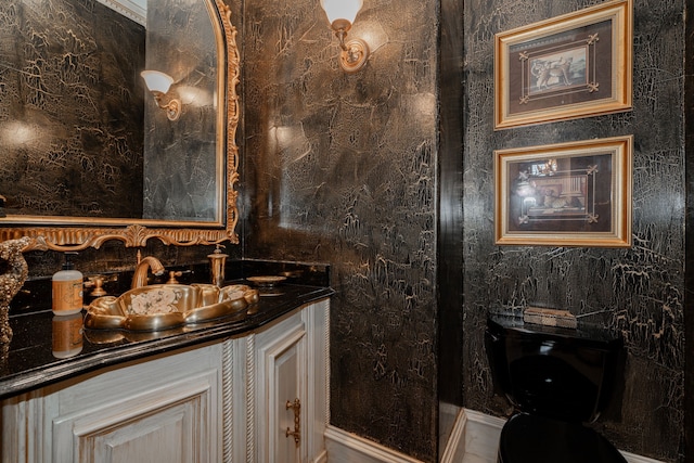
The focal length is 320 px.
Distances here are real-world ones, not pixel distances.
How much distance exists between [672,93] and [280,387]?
184 centimetres

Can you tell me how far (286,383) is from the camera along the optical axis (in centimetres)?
117

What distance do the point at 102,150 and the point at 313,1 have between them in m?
1.15

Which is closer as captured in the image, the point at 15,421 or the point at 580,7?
the point at 15,421

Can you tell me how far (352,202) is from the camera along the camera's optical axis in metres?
1.41

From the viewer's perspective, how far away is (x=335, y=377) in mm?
1460

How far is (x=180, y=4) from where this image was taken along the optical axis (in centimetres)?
144

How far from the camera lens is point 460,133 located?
1564 millimetres

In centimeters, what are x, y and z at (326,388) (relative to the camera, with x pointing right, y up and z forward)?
(-9, -71, 146)

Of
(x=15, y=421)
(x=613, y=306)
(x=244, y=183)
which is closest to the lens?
(x=15, y=421)

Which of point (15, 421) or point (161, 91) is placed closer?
point (15, 421)

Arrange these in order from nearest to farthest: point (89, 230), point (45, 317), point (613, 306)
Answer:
point (45, 317) → point (89, 230) → point (613, 306)

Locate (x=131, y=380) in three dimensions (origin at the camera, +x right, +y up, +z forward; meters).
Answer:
(-0.49, -0.34, 0.72)

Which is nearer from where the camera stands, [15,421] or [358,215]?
[15,421]

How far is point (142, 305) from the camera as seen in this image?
103 centimetres

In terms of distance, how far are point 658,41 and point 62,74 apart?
2.19m

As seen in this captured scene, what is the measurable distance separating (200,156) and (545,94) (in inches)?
64.4

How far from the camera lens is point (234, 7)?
1.68 m

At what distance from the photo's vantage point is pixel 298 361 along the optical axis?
1260mm

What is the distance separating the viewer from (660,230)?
49.3 inches

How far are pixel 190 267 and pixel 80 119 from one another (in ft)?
2.20

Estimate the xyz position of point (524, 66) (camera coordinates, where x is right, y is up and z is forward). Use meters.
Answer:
(0.84, 0.78, 1.52)

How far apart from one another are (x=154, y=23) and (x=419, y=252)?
1.43m
